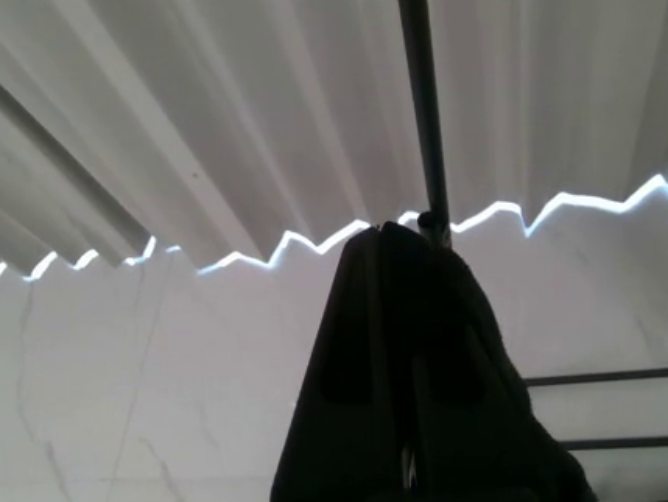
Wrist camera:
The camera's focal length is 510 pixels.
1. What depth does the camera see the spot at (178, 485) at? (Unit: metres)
1.21
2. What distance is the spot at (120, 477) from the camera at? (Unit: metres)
1.26
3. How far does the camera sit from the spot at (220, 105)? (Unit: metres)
1.16
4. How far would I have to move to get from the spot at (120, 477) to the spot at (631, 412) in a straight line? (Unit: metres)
1.20
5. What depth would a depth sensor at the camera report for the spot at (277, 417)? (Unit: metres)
1.22
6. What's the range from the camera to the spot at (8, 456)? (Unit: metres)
1.37
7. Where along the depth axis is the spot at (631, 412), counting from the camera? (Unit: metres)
1.04
